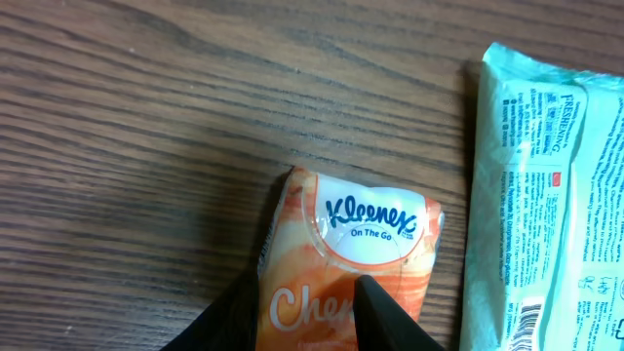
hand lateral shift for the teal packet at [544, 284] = Right 9 centimetres
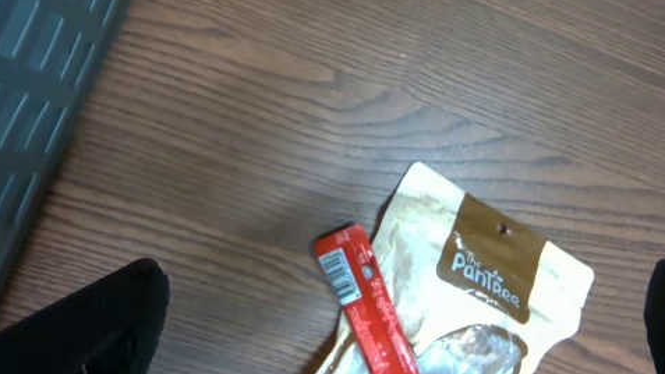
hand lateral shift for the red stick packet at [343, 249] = Left 3 centimetres
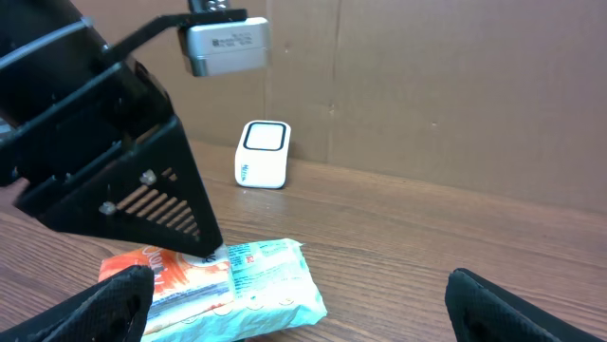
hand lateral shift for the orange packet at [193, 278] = Left 6 centimetres
